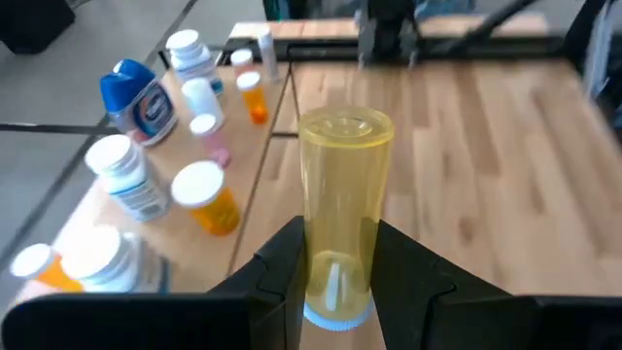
A robot computes the horizontal offset from the yellowish bottle at (344, 132) to the small pink bottle at (204, 125) in image pixels, with x increasing rightward. Is that offset positive or negative?
Negative.

If you traced a finger across the picture starting from its left side, would it hit the white cap at (197, 185) after the yellowish bottle at (344, 132)?
No.

If they were exactly equal in size, which would fill less of the frame: the yellowish bottle at (344, 132) or the small pink bottle at (204, 125)?
The small pink bottle.

Cutting a taut straight cable from the camera to each object, which object, the yellowish bottle at (344, 132) or the white cap at (197, 185), gets the shorter cable?
The yellowish bottle.

